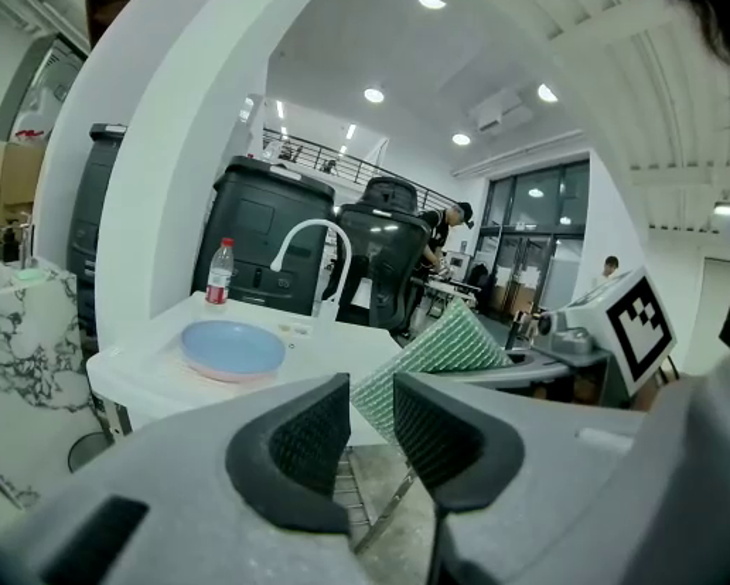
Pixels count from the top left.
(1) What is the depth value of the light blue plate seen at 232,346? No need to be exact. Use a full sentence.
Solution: The depth of the light blue plate seen at 232,346 is 20 in.
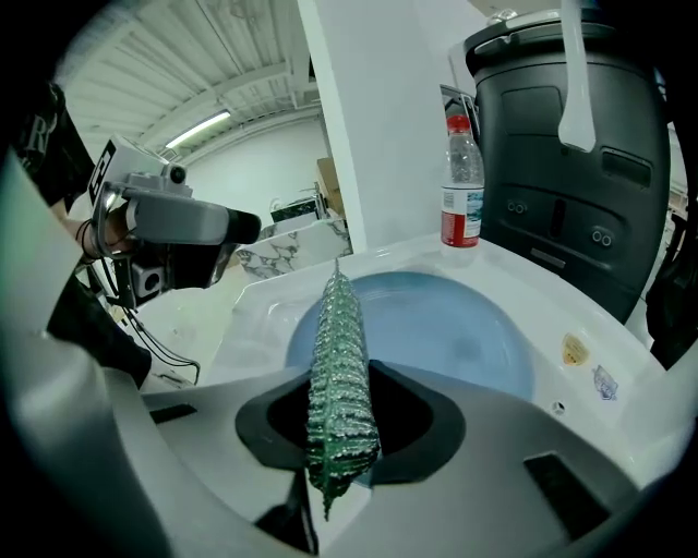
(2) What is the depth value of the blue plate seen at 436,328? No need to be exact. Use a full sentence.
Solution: The depth of the blue plate seen at 436,328 is 7 in.
